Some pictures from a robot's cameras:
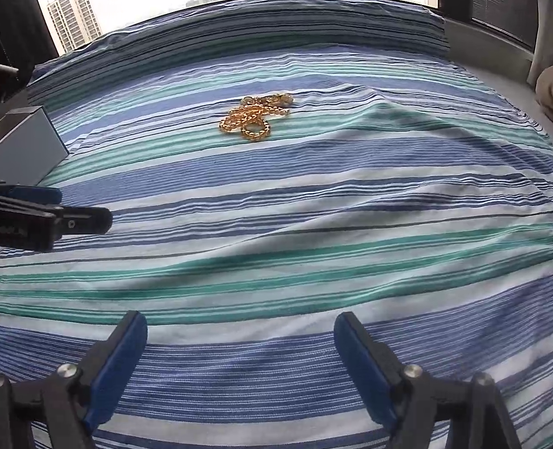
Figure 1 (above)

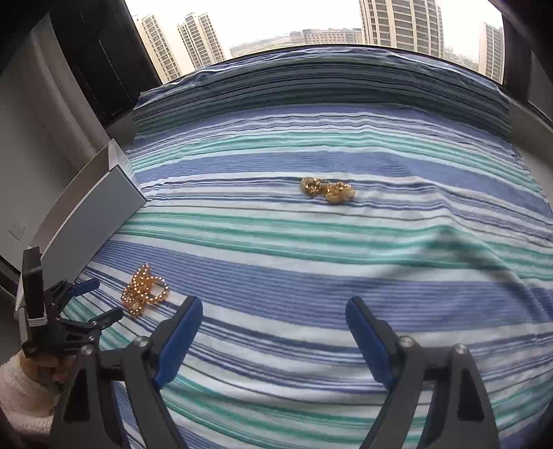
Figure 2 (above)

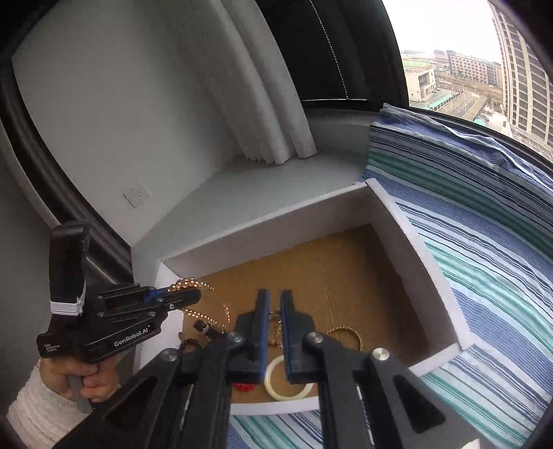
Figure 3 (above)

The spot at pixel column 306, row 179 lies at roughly 23.6 inches from the camera.
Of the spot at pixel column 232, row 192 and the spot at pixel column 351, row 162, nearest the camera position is the spot at pixel column 351, row 162.
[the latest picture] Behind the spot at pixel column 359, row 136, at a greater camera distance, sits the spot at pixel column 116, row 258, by 5.3 inches.
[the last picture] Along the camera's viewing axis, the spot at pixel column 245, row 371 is 2.7 inches out.
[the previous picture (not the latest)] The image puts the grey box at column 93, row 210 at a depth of 10.9 inches.
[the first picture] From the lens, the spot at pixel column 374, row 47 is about 21.3 inches away.
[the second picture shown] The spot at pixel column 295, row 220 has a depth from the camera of 9.7 inches.
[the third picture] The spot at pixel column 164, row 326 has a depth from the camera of 14.3 inches.
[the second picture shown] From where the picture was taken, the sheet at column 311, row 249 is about 8.7 inches away.
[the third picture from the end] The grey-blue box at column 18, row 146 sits 10.1 inches from the camera.
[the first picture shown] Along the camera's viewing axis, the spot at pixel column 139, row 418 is 4.9 inches out.
